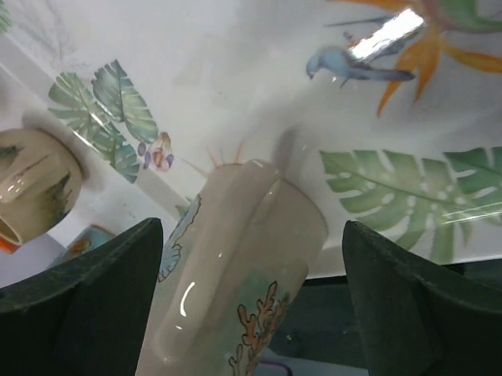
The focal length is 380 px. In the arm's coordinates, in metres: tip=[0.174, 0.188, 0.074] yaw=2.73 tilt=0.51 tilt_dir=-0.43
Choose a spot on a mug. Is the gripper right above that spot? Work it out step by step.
Mug: at (234, 275)
Where the gripper would land: (320, 125)
Offset right in the image ≈ -0.010 m
Offset up in the image ≈ -0.052 m
Image right, in the arm's axes = (cos(yaw), sin(yaw)) = (cos(2.73), sin(2.73)) = (-0.916, 0.400)
Image up, in the arm's axes = (-sin(yaw), cos(yaw)) = (-0.400, -0.916)
Move = offset right · image right + offset up · image up = -0.010 · (-0.916, 0.400) + (-0.052) · (-0.400, -0.916) = (0.030, 0.044) m
Goal = tip + move = (0.174, 0.188) + (0.030, 0.044) = (0.204, 0.232) m
Length of the move = √(0.030² + 0.044²) = 0.053 m
Lined up (within 0.02 m)? 0.053 ≥ 0.02, so no
